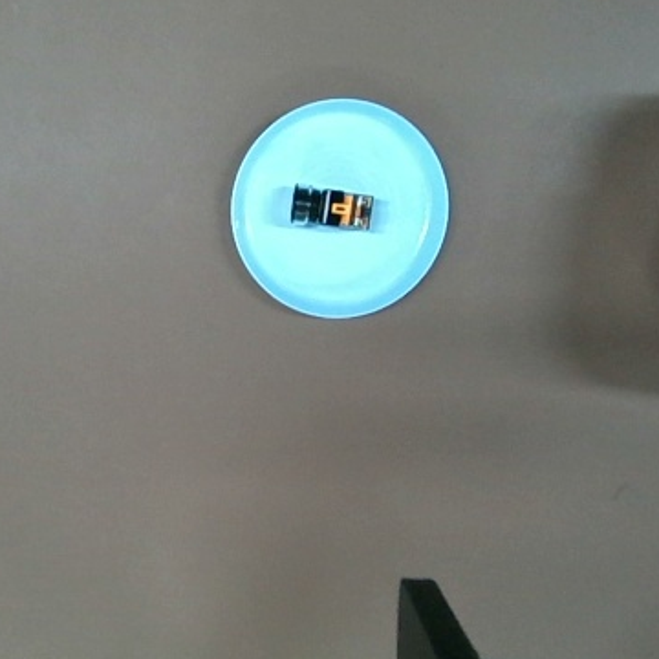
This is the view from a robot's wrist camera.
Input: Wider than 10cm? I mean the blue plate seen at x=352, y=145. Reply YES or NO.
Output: YES
